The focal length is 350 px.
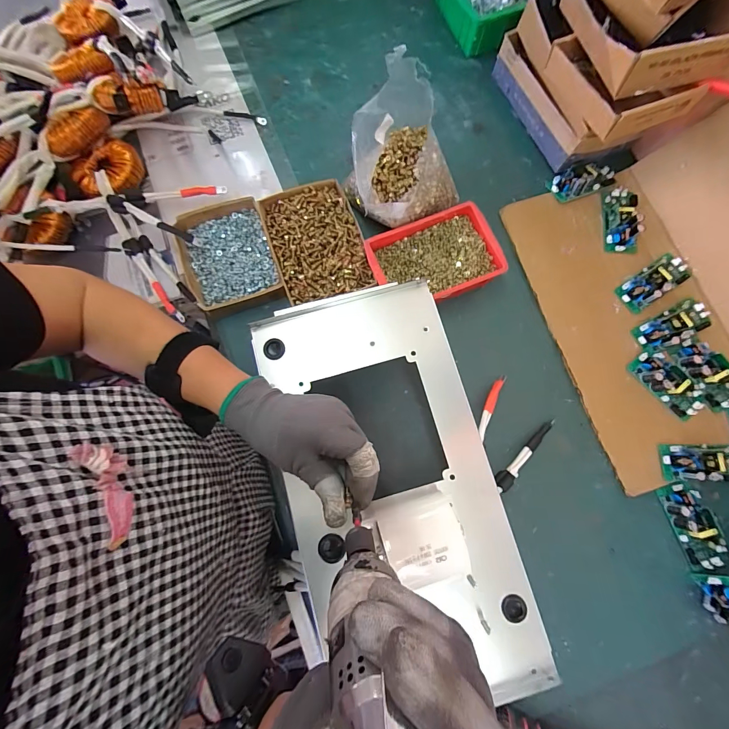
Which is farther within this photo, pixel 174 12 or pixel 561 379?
pixel 174 12

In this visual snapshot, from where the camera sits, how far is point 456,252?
22.29 inches

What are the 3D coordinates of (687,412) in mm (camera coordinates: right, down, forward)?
(510, 76, 549)

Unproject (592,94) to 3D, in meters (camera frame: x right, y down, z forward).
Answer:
(0.344, -0.407, 0.526)

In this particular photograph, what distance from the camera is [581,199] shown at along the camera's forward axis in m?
0.625

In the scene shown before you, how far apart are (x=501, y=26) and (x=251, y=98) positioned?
0.481 meters

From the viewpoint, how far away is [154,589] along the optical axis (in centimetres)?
22.7

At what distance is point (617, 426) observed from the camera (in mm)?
555

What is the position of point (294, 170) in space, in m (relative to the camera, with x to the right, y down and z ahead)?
(-0.127, -0.355, 0.637)

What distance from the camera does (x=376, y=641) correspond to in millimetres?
133

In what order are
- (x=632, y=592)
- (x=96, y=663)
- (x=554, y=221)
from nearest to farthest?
(x=96, y=663) < (x=632, y=592) < (x=554, y=221)

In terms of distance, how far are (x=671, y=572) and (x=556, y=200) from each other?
62.0 cm

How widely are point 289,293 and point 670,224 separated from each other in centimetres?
66.2

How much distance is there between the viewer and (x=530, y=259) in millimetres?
604

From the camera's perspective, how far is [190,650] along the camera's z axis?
0.792ft

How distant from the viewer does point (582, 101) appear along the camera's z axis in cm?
54.3

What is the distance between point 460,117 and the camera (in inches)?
26.02

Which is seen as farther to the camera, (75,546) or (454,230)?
(454,230)

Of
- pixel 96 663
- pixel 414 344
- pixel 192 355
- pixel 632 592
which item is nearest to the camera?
pixel 96 663

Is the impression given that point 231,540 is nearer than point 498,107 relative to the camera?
Yes

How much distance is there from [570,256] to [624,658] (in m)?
0.609

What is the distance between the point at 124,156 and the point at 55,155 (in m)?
0.098

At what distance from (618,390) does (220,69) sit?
102.4 cm
